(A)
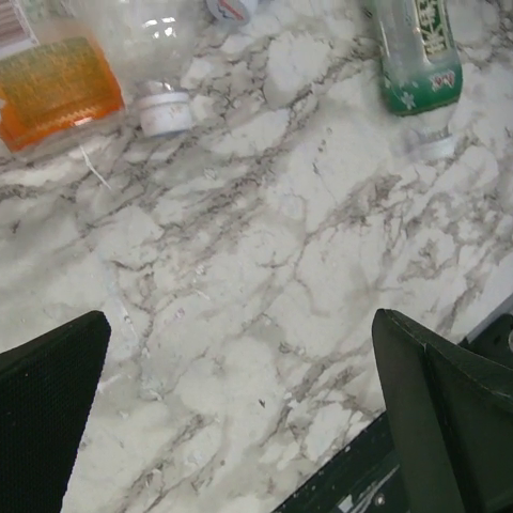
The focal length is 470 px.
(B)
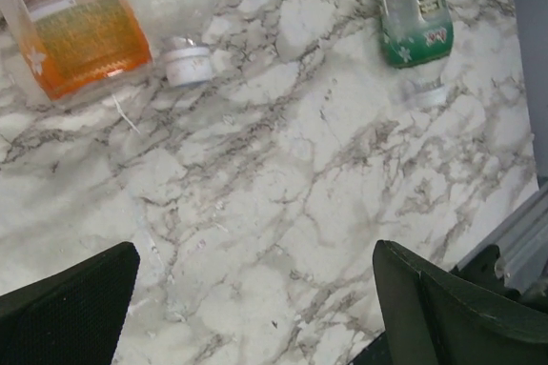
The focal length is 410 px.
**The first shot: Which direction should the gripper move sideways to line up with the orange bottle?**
left

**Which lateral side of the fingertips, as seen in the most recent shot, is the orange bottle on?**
left

